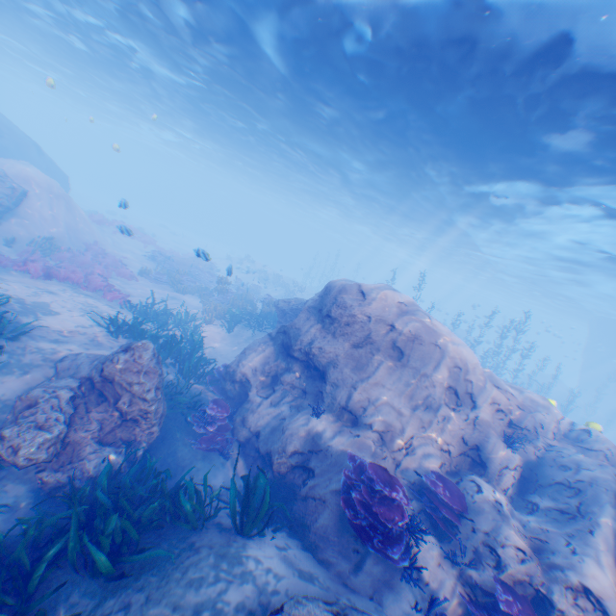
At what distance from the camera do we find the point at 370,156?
1928cm

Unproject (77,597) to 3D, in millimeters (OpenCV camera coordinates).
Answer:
(-3169, 3976, 4234)

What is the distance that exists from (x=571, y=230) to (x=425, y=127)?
36.9ft

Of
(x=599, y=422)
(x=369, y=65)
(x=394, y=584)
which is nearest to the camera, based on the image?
(x=394, y=584)

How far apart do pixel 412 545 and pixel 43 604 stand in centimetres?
570

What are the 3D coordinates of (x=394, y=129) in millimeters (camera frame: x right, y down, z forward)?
(4152, -8605, 14844)

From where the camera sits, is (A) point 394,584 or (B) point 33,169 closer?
(A) point 394,584

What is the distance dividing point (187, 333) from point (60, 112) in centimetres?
8164

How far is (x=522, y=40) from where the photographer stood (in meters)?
7.87

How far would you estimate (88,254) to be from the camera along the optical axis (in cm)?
1828

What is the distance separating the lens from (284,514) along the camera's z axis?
23.0ft

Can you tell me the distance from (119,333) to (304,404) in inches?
281

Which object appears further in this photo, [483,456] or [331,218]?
[331,218]

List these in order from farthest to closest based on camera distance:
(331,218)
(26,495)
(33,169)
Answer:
(331,218) > (33,169) > (26,495)

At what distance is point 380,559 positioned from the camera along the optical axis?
5699 mm

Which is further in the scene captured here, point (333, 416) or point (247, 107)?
point (247, 107)

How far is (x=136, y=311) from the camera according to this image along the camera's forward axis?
14.4 m

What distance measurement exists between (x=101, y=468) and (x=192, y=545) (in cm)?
271

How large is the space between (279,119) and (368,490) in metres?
20.9

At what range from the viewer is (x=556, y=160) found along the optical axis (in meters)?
12.0

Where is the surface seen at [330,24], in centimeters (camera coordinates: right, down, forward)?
(74, -922, 1002)

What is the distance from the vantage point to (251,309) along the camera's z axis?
18.7 metres

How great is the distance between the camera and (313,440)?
7953 mm
